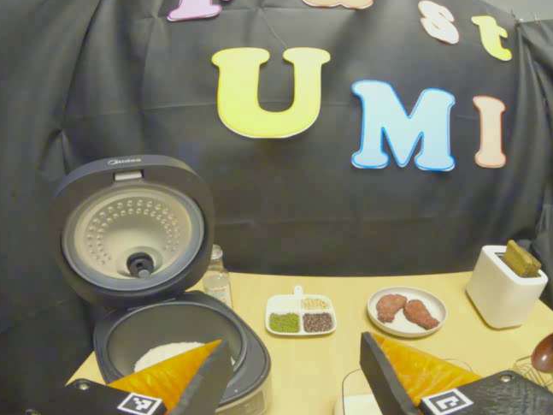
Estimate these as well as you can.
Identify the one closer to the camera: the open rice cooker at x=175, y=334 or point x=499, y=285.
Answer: open rice cooker at x=175, y=334
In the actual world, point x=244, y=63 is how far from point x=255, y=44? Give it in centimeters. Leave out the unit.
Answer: 8.4
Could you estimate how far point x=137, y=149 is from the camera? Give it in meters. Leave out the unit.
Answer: 0.760
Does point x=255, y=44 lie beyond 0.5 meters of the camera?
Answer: yes
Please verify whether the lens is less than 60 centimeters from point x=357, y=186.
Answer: no
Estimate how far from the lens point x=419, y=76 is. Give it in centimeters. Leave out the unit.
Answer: 69.6
